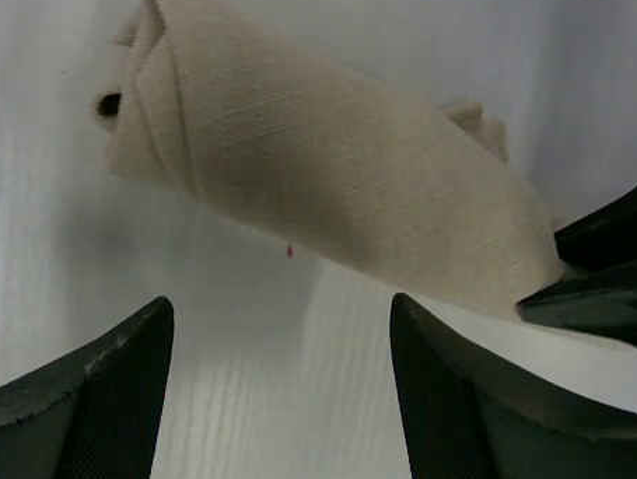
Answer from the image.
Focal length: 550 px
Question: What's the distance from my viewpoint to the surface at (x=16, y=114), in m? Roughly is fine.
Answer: 0.14 m

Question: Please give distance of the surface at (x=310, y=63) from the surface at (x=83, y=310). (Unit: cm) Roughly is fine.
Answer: 9 cm

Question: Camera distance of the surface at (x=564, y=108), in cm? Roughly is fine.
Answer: 22 cm

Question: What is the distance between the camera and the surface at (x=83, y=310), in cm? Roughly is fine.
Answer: 15 cm

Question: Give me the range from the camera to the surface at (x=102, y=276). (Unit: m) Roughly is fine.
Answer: 0.16 m

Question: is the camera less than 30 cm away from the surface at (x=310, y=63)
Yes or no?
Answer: Yes

